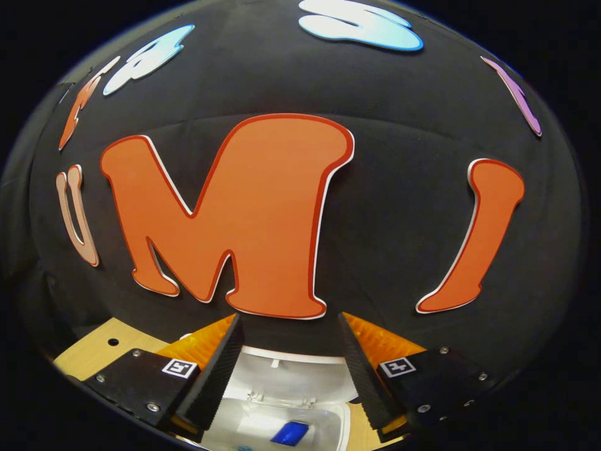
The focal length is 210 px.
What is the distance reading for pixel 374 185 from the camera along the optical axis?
7.28 inches

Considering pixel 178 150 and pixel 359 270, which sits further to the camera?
pixel 359 270

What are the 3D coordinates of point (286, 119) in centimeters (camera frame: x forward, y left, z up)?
(16.4, 1.2, 11.3)

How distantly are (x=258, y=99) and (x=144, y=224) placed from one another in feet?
0.742

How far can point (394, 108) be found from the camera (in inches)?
6.04

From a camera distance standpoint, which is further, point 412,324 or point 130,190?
point 412,324

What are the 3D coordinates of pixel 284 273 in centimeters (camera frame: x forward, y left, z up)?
(22.5, 1.8, -6.3)

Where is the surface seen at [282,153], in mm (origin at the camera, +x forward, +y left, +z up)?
(175, 16, 77)

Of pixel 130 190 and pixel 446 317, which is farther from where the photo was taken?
pixel 446 317

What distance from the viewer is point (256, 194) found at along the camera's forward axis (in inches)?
7.51

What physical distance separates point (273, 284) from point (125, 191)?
25.0 centimetres

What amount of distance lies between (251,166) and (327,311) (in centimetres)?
22.9

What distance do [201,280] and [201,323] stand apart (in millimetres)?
146

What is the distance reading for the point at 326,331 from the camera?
0.277 m

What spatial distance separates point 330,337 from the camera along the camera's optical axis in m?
0.284

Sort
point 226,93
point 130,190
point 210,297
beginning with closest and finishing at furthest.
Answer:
1. point 226,93
2. point 130,190
3. point 210,297

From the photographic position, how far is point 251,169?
0.182 meters

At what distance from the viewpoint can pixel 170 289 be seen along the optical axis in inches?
10.24

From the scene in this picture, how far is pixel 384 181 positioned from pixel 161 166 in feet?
0.798

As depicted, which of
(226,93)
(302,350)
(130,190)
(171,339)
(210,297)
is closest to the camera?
(226,93)

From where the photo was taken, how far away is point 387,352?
0.262 ft

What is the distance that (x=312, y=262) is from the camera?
21.9 centimetres

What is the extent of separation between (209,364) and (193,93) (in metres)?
0.270
